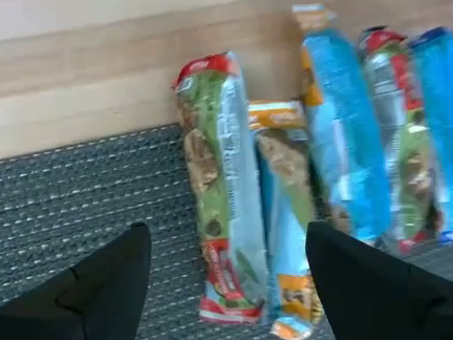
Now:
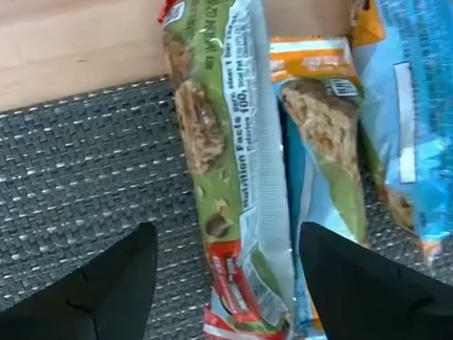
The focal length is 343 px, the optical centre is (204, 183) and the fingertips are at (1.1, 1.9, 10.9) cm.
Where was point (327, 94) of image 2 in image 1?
[287, 139]
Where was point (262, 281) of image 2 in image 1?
[244, 272]
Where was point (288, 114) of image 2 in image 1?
[261, 152]
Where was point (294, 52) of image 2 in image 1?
[264, 111]
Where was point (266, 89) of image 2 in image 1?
[246, 135]
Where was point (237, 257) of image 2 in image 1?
[227, 252]
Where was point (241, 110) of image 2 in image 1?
[229, 149]
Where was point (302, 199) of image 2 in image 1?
[272, 212]
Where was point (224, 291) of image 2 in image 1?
[218, 276]
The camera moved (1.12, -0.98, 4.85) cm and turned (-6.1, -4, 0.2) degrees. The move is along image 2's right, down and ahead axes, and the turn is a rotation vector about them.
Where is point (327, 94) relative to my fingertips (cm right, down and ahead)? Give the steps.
In image 1: (287, 139)
Lens distortion: small, but the shift is too small to rely on once the turn is undone
Estimated depth ≈ 11.2 cm
Right of the camera = (x − centre x) × depth ÷ focal length = (327 − 204) × 11.2 ÷ 343 = 4.0 cm
Down from the camera = (y − centre y) × depth ÷ focal length = (94 − 183) × 11.2 ÷ 343 = -2.9 cm
From the fingertips = (right, down, depth) − fingertips = (4.0, -2.9, 11.2) − (1.1, 1.9, 10.9) = (2.9, -4.8, 0.3) cm
If I closed now, would that point be between the fingertips? no
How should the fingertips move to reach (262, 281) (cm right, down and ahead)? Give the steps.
In image 1: (244, 272)
Lens distortion: small
Without the rotation = (244, 272) rotated by (6.1, 4, -0.2) degrees = (268, 234)
Parallax in y = 234 − 281 = -47 px
Pixels from centre = 234 − 183 = 51 px
Depth = (focal length × move down − pixels from centre × move ahead) ÷ parallax = (343 × (-0.98) − 51 × 4.85) ÷ (-47) = (-336.14 − 247.35) ÷ (-47) = -583.49 ÷ (-47) = 12.4 cm
Right of the camera = (x − centre x) × depth ÷ focal length = (262 − 204) × 12.4 ÷ 343 = 2.1 cm
Down from the camera = (y − centre y) × depth ÷ focal length = (281 − 183) × 12.4 ÷ 343 = 3.5 cm
From the fingertips = (right, down, depth) − fingertips = (2.1, 3.5, 12.4) − (1.1, 1.9, 10.9) = (1.0, 1.6, 1.5) cm
If I closed now, would that point be between the fingertips? no
